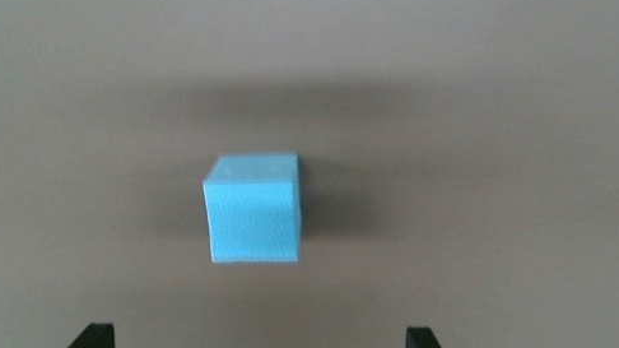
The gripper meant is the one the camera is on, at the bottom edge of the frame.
(1) Estimate the straight-line distance from the gripper tips to the sky-blue block.
(A) 194 mm (B) 136 mm
Solution: (B) 136 mm
